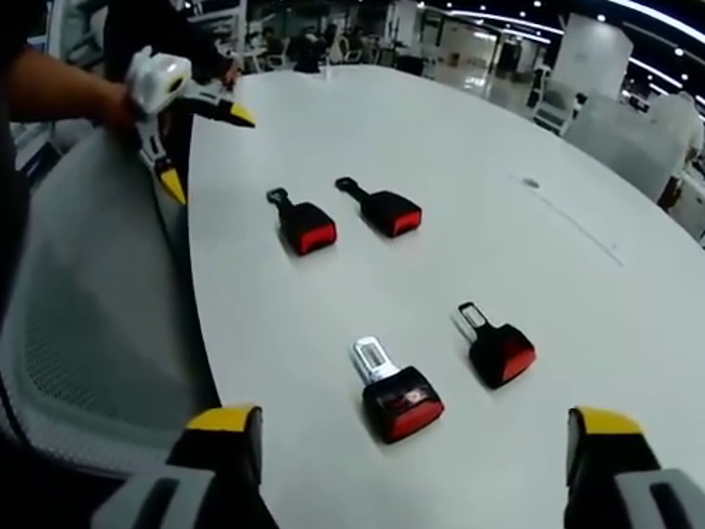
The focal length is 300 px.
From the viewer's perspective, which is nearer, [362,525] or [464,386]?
[362,525]

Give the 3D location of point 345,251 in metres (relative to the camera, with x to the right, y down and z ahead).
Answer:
(-0.008, -0.014, 0.342)

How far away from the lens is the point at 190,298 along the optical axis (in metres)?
0.311

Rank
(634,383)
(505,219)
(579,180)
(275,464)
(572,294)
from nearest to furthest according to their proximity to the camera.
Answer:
(275,464) < (634,383) < (572,294) < (505,219) < (579,180)

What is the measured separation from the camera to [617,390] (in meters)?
0.204

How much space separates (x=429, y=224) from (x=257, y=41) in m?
5.177

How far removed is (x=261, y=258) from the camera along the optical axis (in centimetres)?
33.0

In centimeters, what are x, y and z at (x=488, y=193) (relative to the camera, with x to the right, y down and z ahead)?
(22.6, -12.3, 46.1)

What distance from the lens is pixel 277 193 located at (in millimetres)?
422

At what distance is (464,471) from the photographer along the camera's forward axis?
0.174 meters

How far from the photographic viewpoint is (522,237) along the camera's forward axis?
37.9 cm

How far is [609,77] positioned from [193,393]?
543.2 cm

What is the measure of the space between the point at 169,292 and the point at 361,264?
0.227 meters

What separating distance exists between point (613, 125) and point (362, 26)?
500.6 cm

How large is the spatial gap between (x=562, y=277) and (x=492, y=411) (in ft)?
0.740

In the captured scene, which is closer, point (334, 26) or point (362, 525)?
point (362, 525)

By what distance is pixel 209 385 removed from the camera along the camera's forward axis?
0.770ft

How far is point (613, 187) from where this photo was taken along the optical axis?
0.602m

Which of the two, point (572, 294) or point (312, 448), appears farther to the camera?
point (572, 294)

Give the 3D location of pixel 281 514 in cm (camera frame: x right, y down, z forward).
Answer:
(-5.9, 17.1, 15.2)

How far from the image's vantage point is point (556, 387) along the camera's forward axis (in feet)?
0.714

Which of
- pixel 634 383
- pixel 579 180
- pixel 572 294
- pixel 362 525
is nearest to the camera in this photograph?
pixel 362 525

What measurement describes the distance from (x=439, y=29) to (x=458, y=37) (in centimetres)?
38.5
